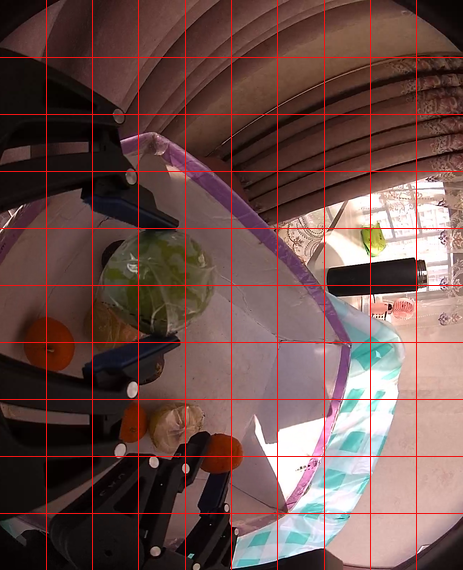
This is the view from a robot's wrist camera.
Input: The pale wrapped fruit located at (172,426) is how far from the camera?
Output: ~0.174 m
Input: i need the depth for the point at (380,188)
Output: ~0.496 m
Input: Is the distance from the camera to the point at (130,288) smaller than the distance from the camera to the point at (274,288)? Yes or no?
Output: Yes
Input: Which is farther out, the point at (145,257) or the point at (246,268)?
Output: The point at (246,268)
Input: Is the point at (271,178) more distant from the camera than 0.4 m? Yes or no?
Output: Yes
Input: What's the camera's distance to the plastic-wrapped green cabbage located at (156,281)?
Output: ~0.091 m
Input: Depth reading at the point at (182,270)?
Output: ~0.098 m
